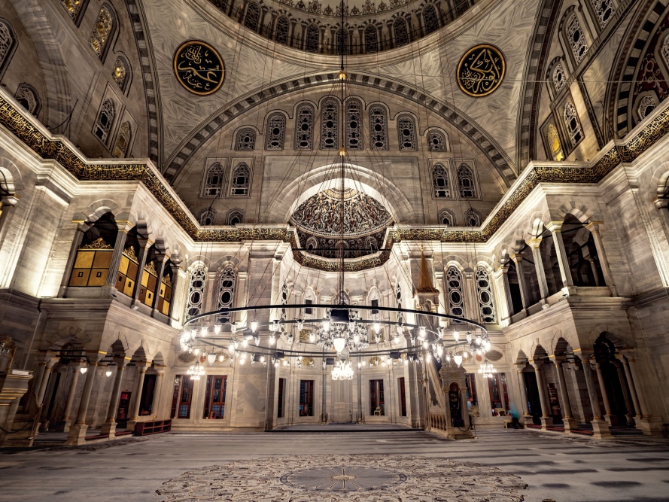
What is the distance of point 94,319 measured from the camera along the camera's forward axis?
9.88 metres

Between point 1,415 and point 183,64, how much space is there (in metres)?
14.2

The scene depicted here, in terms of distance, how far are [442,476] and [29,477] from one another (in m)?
6.01

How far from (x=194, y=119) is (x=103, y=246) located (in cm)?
833

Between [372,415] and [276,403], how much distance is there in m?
6.48

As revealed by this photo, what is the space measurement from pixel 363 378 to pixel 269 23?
18.1m

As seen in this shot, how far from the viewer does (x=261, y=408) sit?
44.3ft

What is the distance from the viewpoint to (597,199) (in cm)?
1115

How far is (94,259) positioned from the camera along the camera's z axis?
36.4 feet

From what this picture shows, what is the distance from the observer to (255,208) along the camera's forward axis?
53.3 feet

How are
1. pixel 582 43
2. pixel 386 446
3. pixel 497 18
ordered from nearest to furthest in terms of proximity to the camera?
pixel 386 446
pixel 582 43
pixel 497 18

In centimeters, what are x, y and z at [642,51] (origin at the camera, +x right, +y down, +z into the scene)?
(899, -582, 1020)

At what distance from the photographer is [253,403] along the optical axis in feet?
44.5

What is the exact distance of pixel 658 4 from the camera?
9617mm

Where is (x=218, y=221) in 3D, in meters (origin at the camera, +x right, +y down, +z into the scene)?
(-5.11, -1.30, 16.15)

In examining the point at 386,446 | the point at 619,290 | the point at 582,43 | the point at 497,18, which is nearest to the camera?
the point at 386,446

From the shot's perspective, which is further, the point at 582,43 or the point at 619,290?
the point at 582,43

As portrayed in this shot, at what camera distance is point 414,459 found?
21.4 ft

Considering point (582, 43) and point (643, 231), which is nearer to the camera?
point (643, 231)

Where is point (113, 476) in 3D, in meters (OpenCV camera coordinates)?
(-3.27, 3.34, 5.45)

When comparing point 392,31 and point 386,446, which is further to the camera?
point 392,31

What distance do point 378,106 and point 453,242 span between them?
798 cm

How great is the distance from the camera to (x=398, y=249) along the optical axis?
619 inches
